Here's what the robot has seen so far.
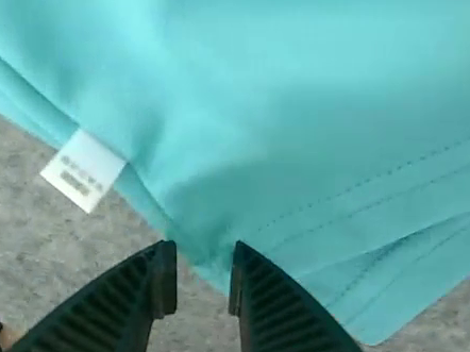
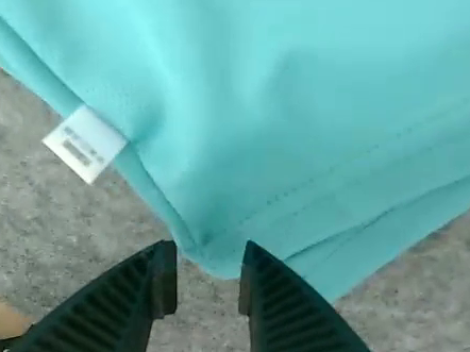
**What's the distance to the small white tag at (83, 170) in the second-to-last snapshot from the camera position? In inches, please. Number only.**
4.9

